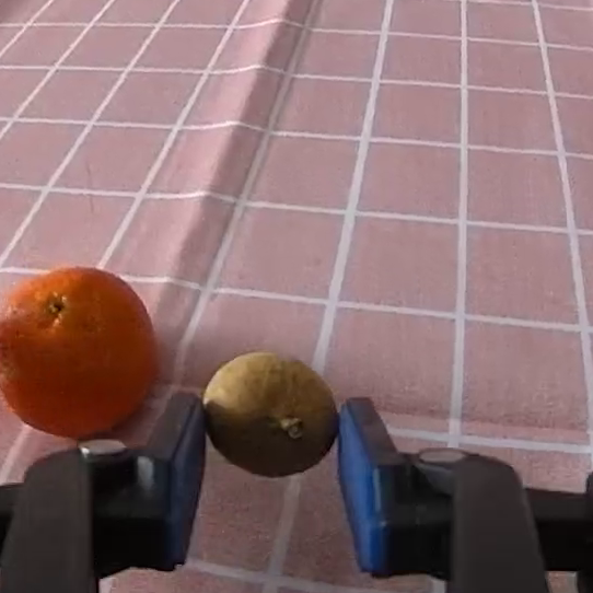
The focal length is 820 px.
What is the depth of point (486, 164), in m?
0.303
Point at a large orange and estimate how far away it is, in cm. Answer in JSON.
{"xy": [77, 356], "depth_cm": 19.8}
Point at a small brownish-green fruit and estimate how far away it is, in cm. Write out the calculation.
Pixel: (271, 410)
Edge pixels: (270, 355), (270, 476)
Size in pixels = 476 - 355 = 121 px
Real size ~ 2.2 cm
Distance from the camera = focal length * real size / size in pixels = 820 * 2.2 / 121 = 14.9 cm
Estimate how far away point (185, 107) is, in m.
0.348
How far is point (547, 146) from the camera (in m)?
0.310
